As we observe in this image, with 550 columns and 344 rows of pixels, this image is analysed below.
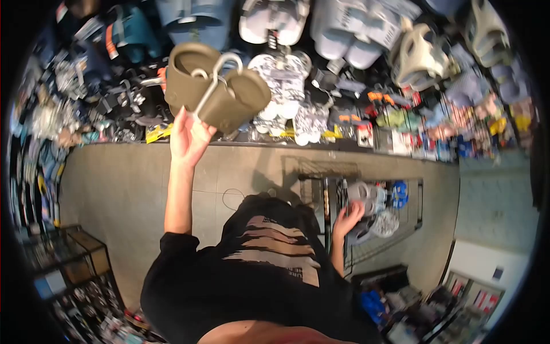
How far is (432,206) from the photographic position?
1689 mm

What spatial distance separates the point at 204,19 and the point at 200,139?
34.8cm

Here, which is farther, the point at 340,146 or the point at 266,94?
the point at 340,146

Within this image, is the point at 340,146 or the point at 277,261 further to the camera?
the point at 340,146

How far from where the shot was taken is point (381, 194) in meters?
1.008

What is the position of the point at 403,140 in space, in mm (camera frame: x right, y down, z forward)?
(1293, -274, 1445)

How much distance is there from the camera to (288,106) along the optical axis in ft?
2.339

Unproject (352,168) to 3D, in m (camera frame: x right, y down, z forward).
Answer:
(0.757, 0.015, 1.650)

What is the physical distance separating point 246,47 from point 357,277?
2293mm

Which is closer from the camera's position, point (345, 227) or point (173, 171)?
point (173, 171)

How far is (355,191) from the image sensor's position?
101.1 centimetres

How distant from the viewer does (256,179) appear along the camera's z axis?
62.28 inches

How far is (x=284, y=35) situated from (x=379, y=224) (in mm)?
1160

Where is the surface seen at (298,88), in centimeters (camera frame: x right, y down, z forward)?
(8.4, -30.3, 63.2)

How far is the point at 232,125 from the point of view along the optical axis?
0.361 meters

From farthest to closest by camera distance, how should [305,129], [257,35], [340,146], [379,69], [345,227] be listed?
[340,146] > [305,129] > [379,69] > [345,227] > [257,35]

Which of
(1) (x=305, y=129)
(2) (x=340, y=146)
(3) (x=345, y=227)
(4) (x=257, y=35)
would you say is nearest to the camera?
(4) (x=257, y=35)

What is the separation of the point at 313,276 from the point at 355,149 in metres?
1.485

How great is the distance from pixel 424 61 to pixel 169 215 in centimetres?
84.2

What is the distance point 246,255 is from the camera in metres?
0.271

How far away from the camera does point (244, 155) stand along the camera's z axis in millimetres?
1563

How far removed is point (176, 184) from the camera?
0.356 metres

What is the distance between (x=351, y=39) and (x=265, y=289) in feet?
1.970
